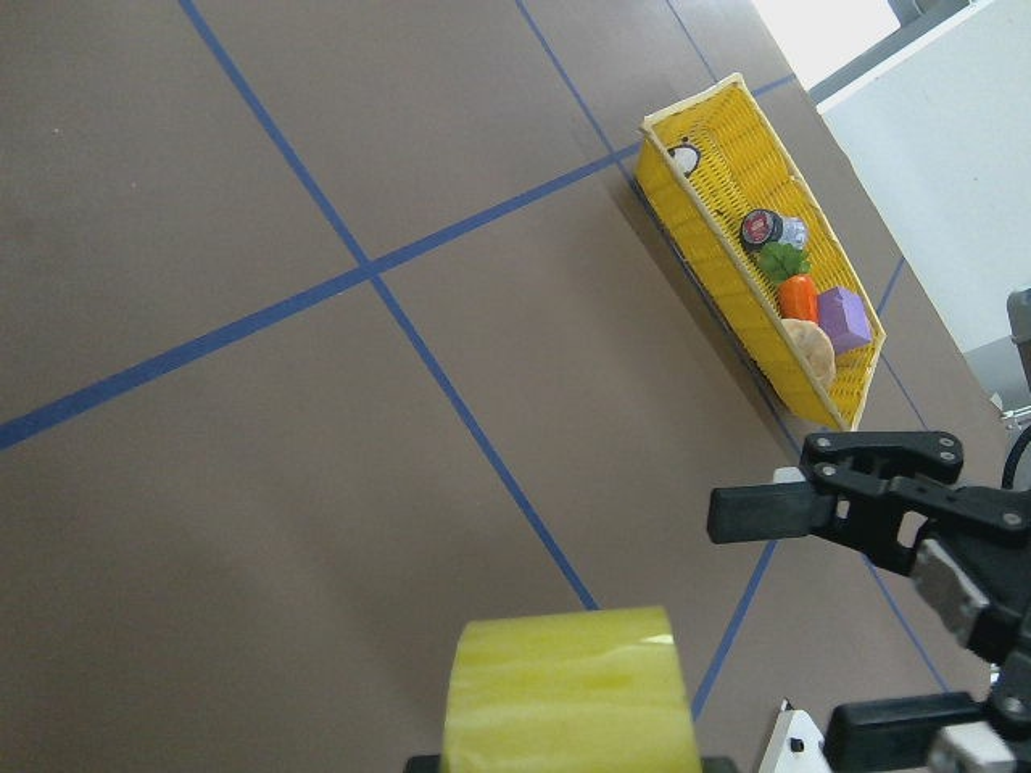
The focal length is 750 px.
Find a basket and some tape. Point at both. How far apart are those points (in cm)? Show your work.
Basket: pixel (746, 173), depth ≈ 93.7 cm
Tape: pixel (556, 693), depth ≈ 15.2 cm
Gap in the image plane ≈ 43.6 cm
Depth gap = 93.7 − 15.2 = 78.5 cm
Distance = √(gap in the image plane² + depth gap²) = √(43.6² + 78.5²) = 89.8 cm
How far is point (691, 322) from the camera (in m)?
0.770
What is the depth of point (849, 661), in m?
0.736
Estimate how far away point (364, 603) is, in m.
0.411
